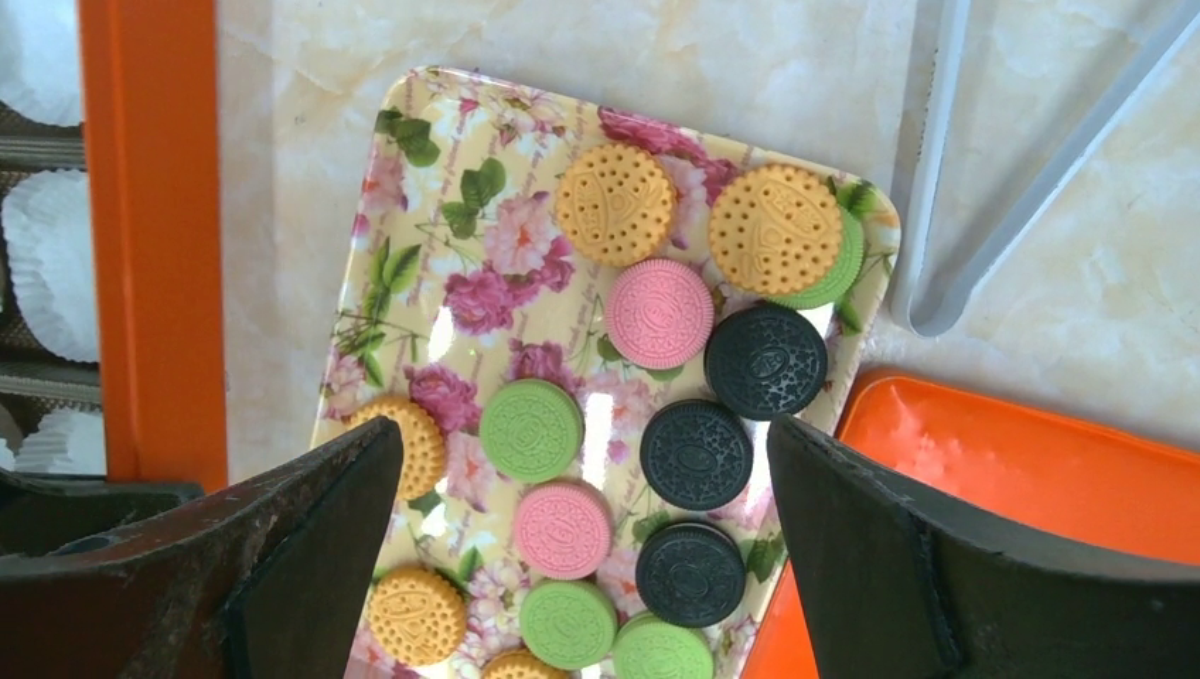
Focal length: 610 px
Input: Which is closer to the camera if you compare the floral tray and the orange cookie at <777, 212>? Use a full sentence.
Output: Measured from the camera, the closer of the floral tray and the orange cookie at <777, 212> is the orange cookie.
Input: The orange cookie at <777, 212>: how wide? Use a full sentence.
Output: The true width of the orange cookie at <777, 212> is 47 mm.
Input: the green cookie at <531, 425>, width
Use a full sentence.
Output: The width of the green cookie at <531, 425> is 43 mm.
